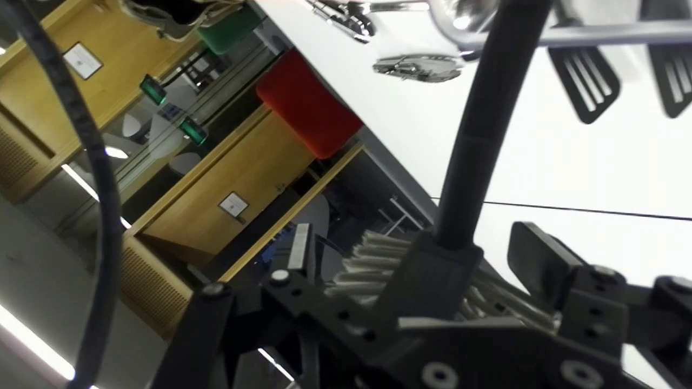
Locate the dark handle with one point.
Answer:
(480,135)

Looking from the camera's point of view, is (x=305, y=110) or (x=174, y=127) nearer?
(x=305, y=110)

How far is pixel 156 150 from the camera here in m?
3.739

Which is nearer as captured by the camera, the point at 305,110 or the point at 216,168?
the point at 305,110

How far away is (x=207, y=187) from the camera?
3978 millimetres

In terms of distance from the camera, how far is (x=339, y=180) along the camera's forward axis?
5055 millimetres

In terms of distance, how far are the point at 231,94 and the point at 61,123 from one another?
1654 mm

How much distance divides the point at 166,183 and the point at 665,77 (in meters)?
4.327

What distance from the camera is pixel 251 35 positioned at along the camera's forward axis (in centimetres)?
397.1

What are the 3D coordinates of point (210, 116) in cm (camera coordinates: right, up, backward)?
(-135.6, 80.2, -384.8)

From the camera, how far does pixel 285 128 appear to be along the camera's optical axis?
13.705 ft

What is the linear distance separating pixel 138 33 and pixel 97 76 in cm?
59.3

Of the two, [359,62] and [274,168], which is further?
[274,168]

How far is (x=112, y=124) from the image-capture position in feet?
12.280

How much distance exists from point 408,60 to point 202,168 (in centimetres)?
363.4

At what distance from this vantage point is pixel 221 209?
4240mm

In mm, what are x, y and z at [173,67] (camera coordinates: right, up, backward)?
(-1718, 1299, -3804)

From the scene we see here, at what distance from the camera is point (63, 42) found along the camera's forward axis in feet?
11.844
